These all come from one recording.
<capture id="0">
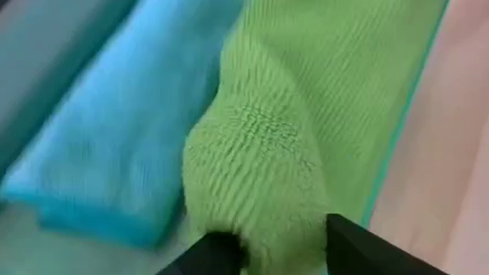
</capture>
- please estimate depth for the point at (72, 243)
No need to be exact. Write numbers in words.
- nineteen centimetres
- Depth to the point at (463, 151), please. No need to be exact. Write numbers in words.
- nineteen centimetres
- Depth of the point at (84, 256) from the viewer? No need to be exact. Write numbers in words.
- eighteen centimetres
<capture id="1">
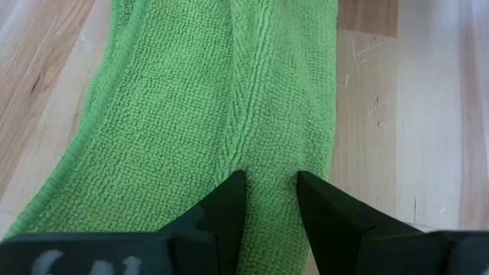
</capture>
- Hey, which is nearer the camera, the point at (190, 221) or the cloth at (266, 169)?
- the point at (190, 221)
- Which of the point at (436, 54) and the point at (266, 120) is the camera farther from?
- the point at (436, 54)
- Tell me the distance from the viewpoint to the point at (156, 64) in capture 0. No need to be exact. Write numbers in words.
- eighteen centimetres
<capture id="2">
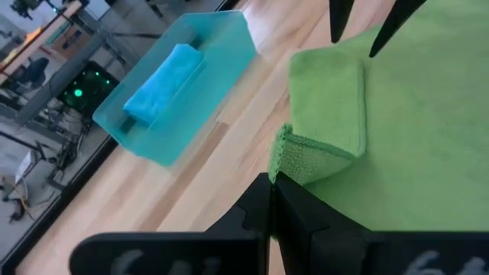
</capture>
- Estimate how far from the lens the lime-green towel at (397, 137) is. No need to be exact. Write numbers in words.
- twenty-two centimetres
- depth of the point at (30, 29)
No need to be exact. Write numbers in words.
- two hundred thirty-six centimetres
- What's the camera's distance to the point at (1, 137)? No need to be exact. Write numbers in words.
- two hundred sixty centimetres
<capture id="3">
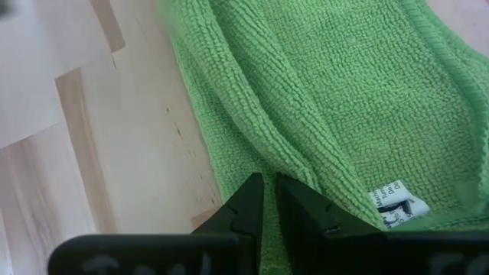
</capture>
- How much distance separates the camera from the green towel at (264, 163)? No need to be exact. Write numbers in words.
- eleven centimetres
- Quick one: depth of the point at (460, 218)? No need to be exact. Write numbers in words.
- ten centimetres
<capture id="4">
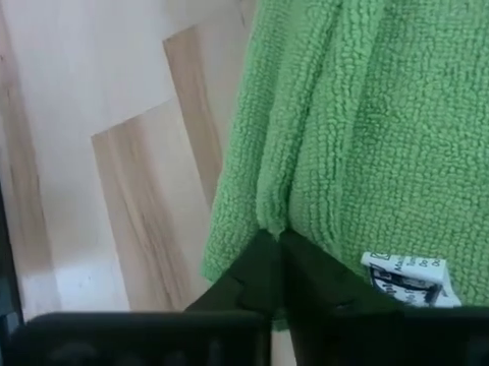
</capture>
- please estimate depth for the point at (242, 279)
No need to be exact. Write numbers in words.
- seven centimetres
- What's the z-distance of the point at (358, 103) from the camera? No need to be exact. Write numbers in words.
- ten centimetres
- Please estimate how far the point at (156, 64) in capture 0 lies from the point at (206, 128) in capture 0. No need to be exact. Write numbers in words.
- eight centimetres
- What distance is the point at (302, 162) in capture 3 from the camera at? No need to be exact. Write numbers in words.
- ten centimetres
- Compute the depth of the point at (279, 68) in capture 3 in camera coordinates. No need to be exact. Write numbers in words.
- eleven centimetres
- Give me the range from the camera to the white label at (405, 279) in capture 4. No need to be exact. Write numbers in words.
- ten centimetres
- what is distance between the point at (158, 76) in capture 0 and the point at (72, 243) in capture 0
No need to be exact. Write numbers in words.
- ten centimetres
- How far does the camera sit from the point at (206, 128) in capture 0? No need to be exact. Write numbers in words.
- eleven centimetres
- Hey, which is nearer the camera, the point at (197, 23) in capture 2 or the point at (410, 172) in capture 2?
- the point at (410, 172) in capture 2
